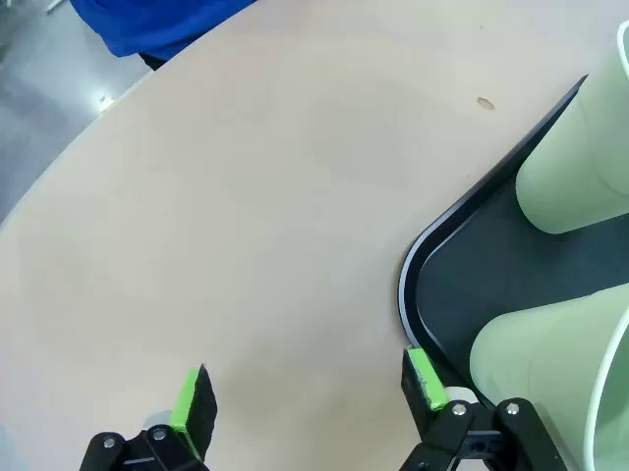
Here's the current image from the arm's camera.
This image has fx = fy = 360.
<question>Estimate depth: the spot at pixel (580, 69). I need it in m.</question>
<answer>Around 0.261 metres</answer>
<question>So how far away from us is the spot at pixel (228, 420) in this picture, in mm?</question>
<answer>Around 231 millimetres</answer>
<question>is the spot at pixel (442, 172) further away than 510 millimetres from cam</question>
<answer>No</answer>
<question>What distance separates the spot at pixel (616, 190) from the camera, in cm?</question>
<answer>Around 13.2 centimetres</answer>
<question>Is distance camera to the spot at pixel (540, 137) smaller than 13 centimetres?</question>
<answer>No</answer>
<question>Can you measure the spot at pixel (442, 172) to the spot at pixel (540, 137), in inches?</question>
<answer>Around 4.0 inches</answer>
